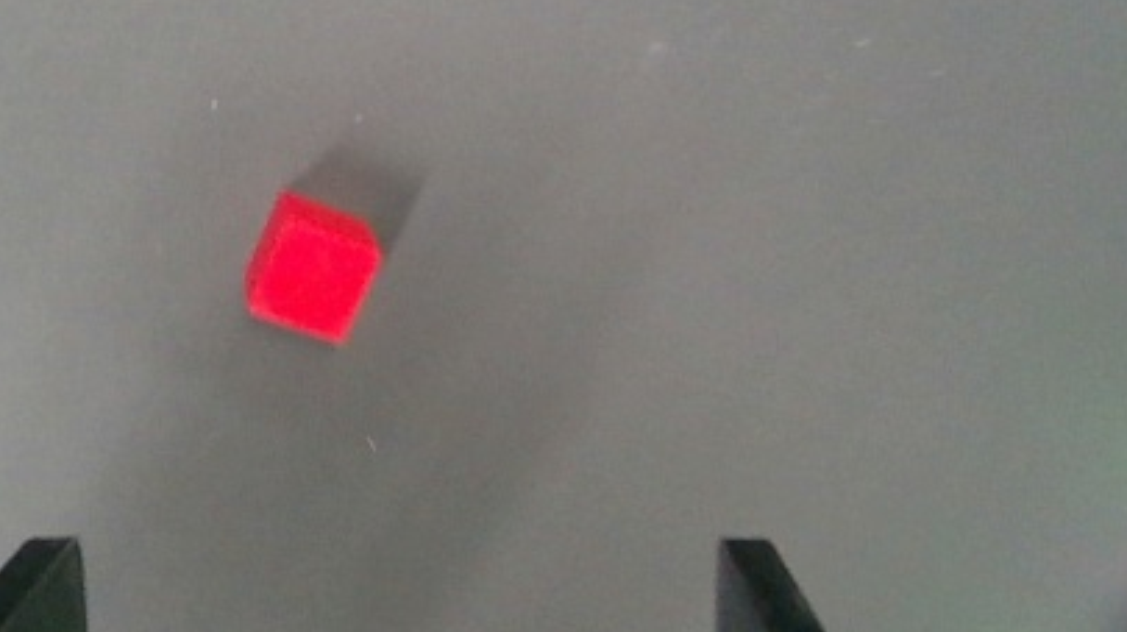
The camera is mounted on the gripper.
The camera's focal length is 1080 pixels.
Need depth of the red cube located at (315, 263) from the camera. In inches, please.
15 in
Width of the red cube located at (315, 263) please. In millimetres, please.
41 mm
